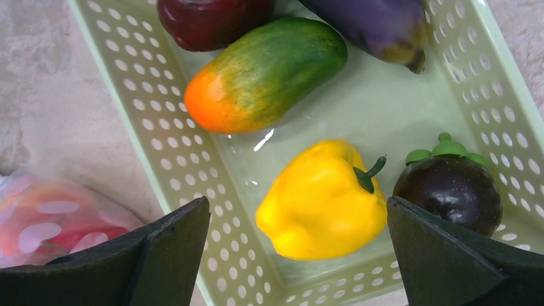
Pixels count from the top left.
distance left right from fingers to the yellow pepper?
0.5 in to the right
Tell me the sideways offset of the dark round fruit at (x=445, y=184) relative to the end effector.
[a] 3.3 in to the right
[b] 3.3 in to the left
[a]
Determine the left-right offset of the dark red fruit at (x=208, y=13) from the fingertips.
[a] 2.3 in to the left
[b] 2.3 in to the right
[a]
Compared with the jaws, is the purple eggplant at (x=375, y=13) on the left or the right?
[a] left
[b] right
[b]
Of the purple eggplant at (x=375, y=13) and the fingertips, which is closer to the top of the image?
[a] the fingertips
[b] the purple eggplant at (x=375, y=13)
[b]
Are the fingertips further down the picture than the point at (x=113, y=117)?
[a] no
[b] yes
[b]
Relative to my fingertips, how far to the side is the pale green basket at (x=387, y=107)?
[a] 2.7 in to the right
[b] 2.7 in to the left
[a]
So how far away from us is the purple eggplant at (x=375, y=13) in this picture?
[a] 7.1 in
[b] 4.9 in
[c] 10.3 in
[a]
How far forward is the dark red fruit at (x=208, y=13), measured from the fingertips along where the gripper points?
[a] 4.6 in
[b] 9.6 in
[a]
